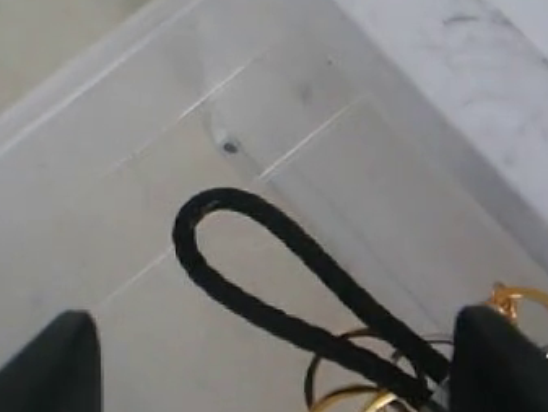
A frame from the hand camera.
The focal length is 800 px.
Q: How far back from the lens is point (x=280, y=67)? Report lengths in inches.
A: approximately 14.7in
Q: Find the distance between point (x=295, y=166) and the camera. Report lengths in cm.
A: approximately 36.4cm
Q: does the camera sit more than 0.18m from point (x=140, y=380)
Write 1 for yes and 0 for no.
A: 1
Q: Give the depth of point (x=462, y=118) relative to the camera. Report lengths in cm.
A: approximately 12.3cm
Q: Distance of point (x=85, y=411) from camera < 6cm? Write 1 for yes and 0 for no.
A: 0
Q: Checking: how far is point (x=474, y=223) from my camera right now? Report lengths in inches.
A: approximately 14.2in
